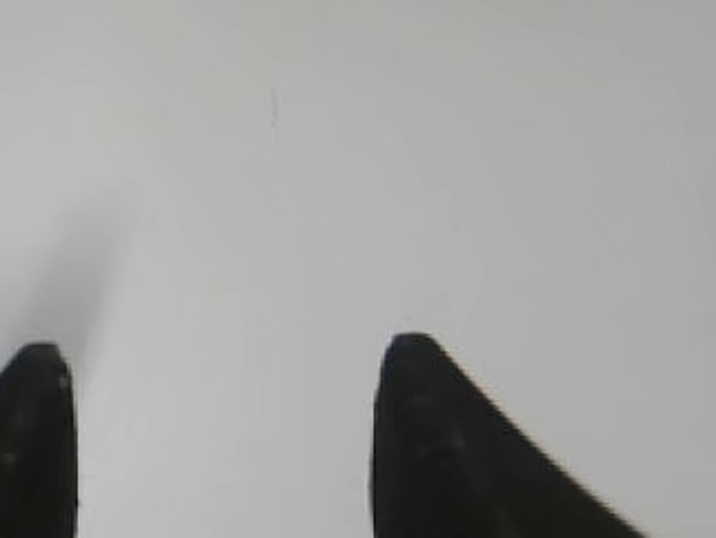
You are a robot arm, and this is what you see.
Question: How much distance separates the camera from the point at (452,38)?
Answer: roughly 18.0 inches

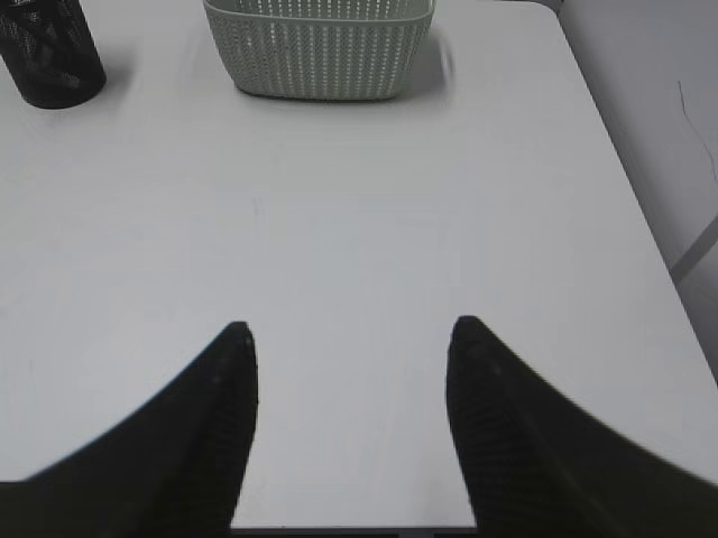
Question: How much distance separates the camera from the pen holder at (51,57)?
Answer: roughly 18.2 inches

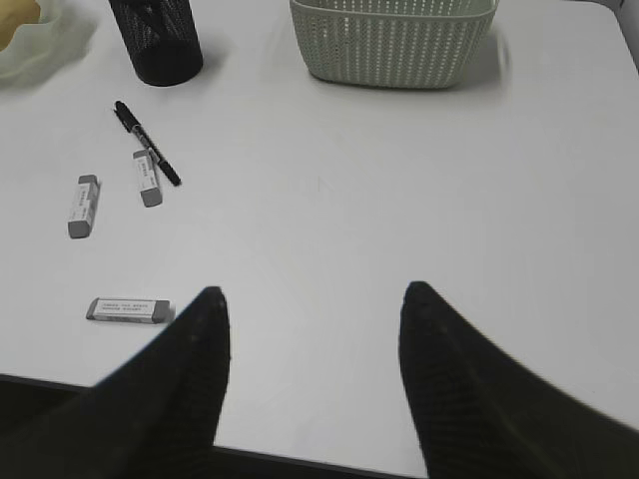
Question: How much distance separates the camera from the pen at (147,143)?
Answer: roughly 18.2 inches

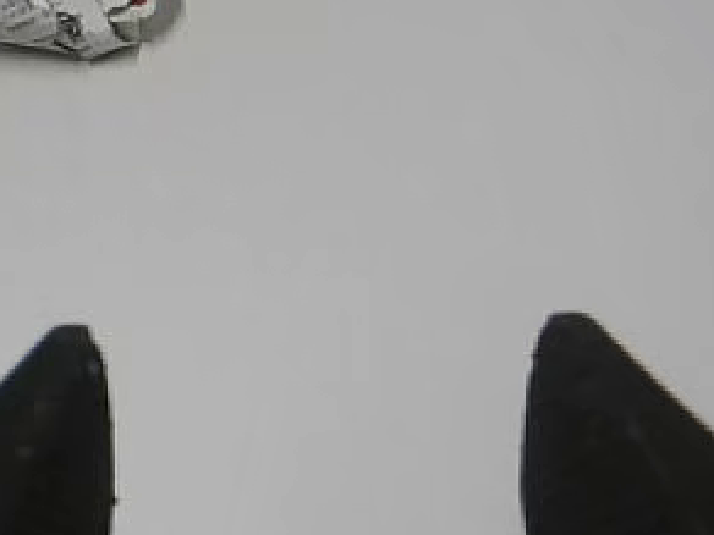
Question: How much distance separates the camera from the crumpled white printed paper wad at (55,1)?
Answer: roughly 16.7 inches

